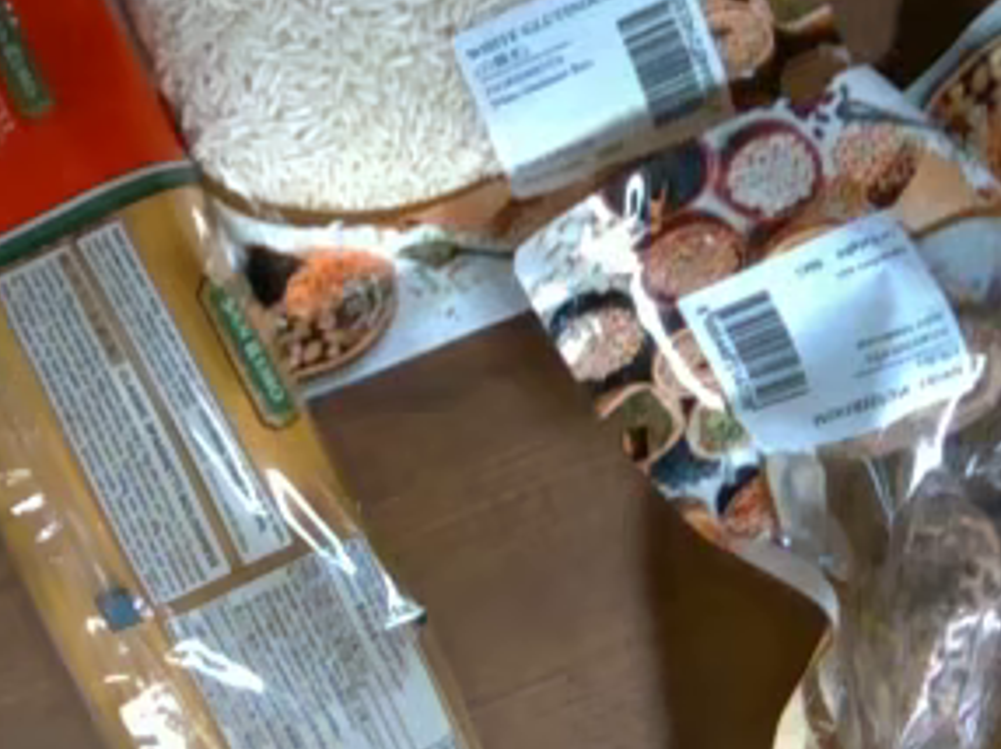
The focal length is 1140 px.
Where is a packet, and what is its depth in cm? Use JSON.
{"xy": [232, 624], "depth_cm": 23.5}
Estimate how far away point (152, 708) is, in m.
0.241
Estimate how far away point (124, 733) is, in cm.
24.6
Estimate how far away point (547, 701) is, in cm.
28.2
